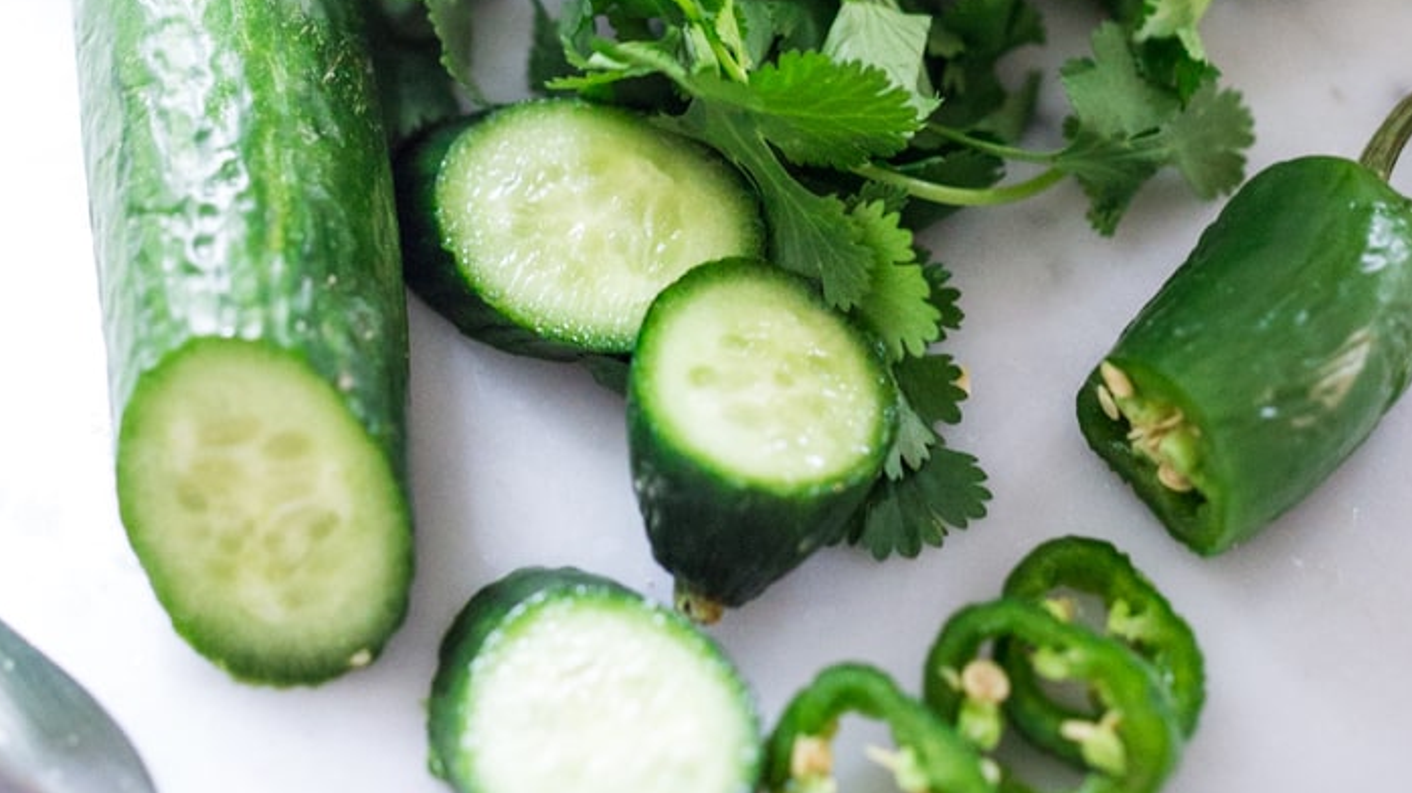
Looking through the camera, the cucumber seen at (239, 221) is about 43.7 centimetres away.
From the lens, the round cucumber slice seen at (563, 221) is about 46.1 centimetres away.
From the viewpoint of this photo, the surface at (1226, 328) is 44.7 centimetres away.
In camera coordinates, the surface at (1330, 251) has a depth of 45.3 centimetres.
